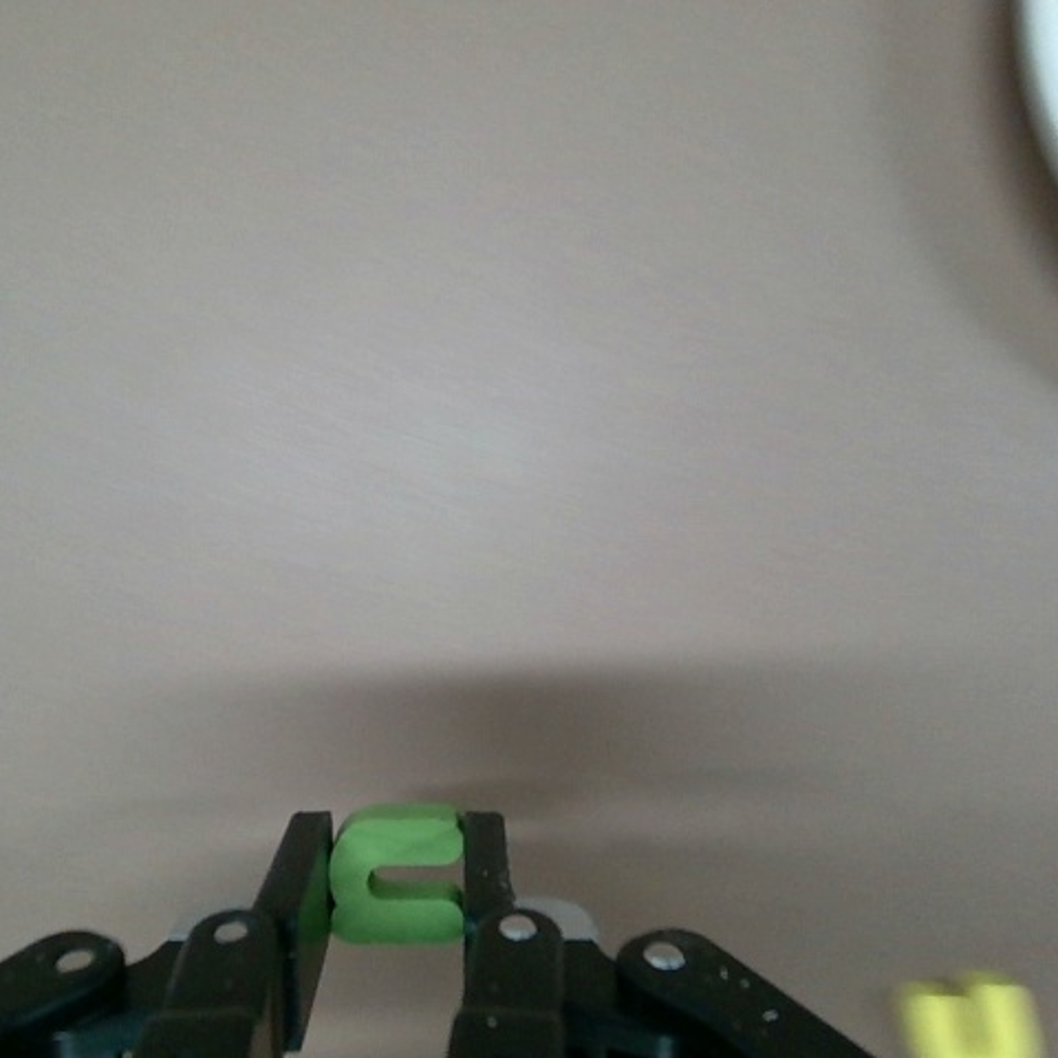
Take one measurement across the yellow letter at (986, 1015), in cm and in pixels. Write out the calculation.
Real span ≈ 3.4 cm
Endpoints: (895, 1015), (1037, 1015)
Span in the image = 1037 - 895 = 142 px
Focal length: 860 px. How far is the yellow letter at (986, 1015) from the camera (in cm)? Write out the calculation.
Depth = focal length · real span / span in the image = 860 · 3.4 / 142 = 20.6 cm
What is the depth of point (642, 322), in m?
0.219
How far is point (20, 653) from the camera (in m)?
0.222
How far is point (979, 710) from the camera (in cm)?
21.4
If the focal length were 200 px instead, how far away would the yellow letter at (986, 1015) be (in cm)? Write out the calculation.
Depth = focal length · real span / span in the image = 200 · 3.4 / 142 = 4.8 cm
